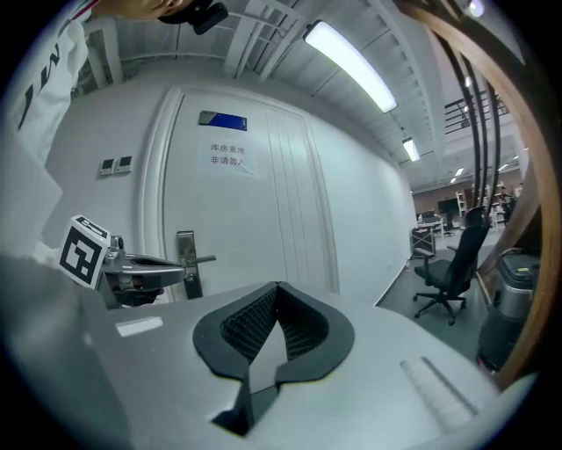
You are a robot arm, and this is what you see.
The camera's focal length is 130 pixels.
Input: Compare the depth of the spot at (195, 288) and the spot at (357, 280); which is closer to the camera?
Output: the spot at (195, 288)
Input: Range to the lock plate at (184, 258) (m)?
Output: approximately 0.470m
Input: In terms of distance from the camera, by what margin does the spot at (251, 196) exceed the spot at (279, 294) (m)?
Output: approximately 0.562m
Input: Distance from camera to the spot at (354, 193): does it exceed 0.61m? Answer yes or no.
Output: yes
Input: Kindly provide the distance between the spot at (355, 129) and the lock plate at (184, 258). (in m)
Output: approximately 2.254m
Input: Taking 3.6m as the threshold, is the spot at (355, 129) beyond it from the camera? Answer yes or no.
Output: no
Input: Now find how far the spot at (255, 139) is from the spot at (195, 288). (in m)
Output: approximately 0.834m
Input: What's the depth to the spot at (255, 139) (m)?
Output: approximately 0.707m
